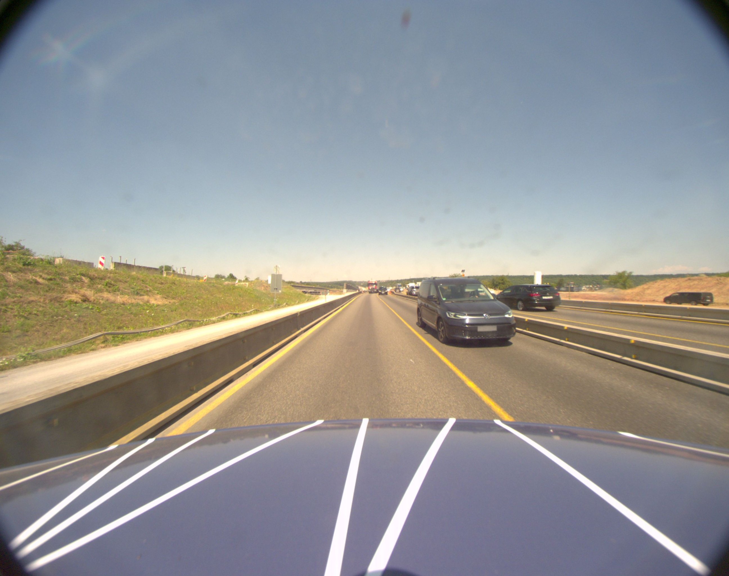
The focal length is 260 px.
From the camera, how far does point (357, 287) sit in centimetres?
6410

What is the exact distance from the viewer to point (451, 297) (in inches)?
378

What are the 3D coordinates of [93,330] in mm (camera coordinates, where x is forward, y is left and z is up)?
(10837, 11526, -1690)

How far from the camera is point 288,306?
86.7 ft

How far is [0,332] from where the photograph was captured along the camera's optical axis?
865 centimetres

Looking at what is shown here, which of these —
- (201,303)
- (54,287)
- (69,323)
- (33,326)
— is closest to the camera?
(33,326)

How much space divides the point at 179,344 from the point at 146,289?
43.4 ft

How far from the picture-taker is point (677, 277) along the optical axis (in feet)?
162

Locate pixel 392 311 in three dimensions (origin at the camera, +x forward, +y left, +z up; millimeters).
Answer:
(17151, -1753, -1383)

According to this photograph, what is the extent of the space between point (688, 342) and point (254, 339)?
424 inches

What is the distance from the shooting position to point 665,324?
9.32 m

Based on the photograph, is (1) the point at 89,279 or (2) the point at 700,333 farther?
(1) the point at 89,279

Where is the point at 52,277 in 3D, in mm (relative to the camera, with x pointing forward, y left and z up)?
(13244, 16239, 702)

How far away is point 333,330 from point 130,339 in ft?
26.0

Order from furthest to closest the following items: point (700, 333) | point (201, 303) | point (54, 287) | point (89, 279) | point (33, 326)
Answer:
1. point (201, 303)
2. point (89, 279)
3. point (54, 287)
4. point (33, 326)
5. point (700, 333)

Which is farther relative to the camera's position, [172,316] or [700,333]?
[172,316]

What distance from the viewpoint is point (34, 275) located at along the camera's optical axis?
12.4 m

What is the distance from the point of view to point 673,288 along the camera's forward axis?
47624mm

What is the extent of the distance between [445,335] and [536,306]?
7445 millimetres

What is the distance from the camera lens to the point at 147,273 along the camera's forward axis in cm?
2022

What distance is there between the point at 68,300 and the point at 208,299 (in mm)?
10328

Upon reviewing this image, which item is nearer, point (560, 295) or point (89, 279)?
point (560, 295)

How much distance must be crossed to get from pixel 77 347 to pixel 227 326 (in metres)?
5.19
